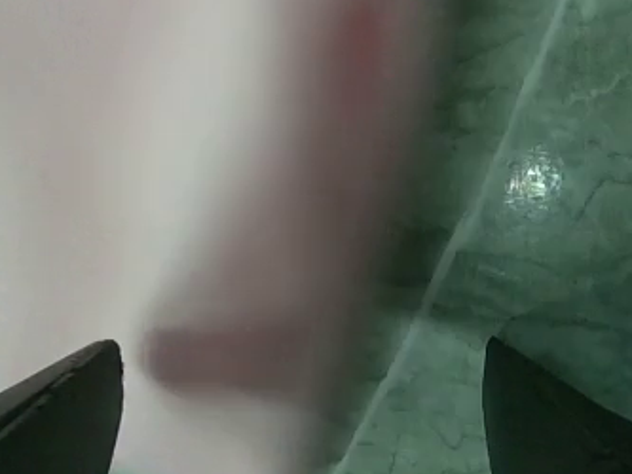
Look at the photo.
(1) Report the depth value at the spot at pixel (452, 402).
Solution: 15.8 cm
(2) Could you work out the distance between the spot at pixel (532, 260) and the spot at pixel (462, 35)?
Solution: 4.2 cm
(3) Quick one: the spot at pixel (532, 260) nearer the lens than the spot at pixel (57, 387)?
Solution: no
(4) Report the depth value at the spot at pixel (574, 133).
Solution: 12.5 cm
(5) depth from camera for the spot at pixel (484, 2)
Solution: 12.4 cm
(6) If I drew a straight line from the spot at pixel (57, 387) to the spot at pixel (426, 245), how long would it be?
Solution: 7.3 cm
